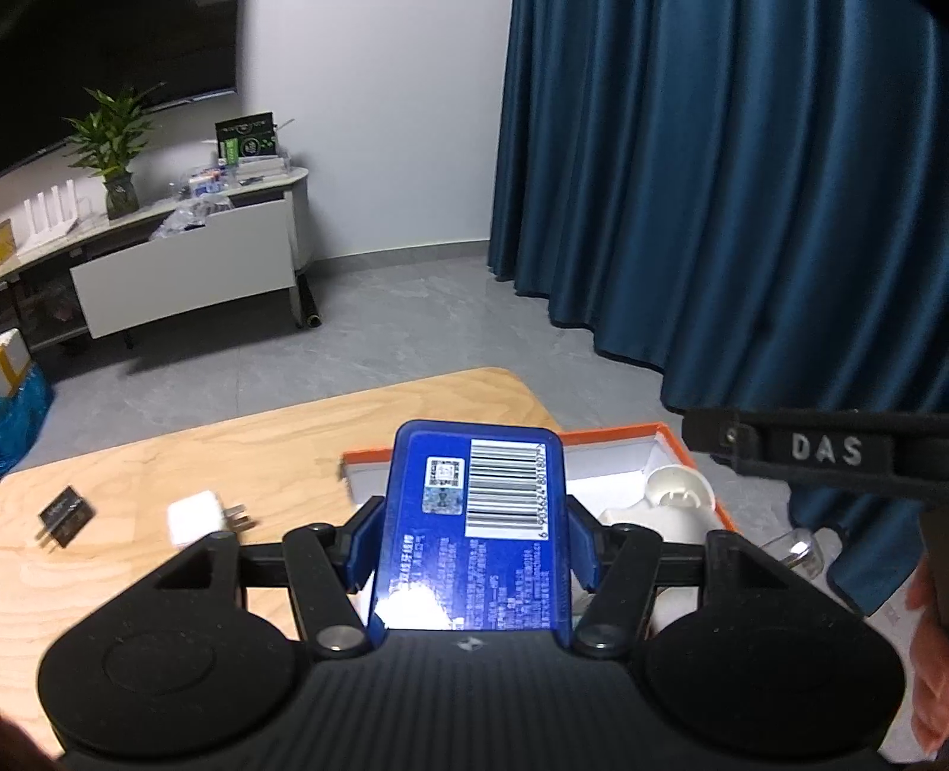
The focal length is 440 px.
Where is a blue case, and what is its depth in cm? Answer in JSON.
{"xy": [475, 537], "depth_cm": 12.2}
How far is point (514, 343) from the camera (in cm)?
123.4
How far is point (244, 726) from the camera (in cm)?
3.7
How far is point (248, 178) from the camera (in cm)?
100.5
